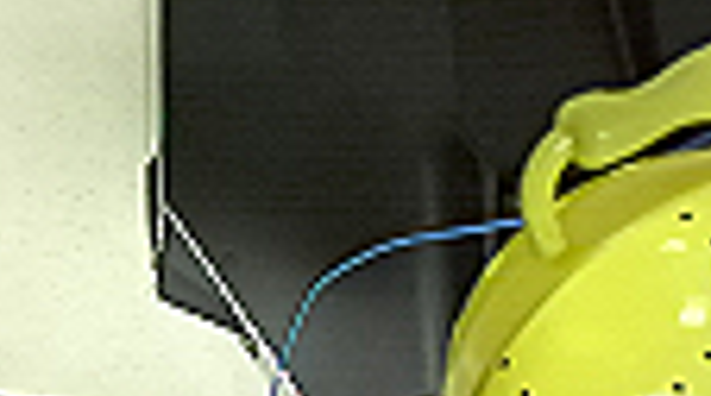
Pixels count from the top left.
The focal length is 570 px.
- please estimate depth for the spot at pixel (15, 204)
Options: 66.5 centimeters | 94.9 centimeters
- 66.5 centimeters
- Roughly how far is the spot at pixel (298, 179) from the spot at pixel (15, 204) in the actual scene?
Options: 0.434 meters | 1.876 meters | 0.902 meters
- 0.434 meters
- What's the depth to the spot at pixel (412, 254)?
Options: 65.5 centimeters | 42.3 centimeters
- 42.3 centimeters
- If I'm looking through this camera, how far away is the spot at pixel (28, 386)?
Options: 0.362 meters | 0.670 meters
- 0.670 meters
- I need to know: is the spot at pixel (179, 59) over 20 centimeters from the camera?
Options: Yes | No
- Yes
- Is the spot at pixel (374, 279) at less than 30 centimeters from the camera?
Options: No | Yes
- No
